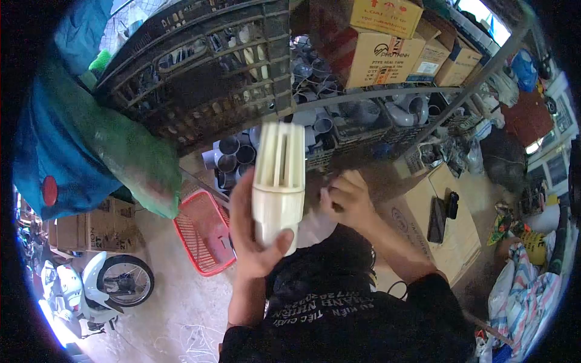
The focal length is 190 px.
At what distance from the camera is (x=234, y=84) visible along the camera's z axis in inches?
11.22

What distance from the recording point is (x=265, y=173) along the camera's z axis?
0.668ft

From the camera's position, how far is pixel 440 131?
1070mm

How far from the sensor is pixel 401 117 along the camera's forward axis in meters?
0.96

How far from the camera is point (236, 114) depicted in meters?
0.36

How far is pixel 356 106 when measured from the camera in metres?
1.11

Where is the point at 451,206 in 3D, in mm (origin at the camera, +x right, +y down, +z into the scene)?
(608, 99, 557)

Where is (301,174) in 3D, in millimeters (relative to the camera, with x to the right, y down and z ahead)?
(2, -8, 215)

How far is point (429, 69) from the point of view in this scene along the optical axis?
1.421 feet

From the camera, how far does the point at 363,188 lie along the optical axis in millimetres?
306

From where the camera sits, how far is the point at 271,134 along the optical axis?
0.20 meters

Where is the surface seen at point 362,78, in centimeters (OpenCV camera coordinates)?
(17.2, -28.1, 43.1)
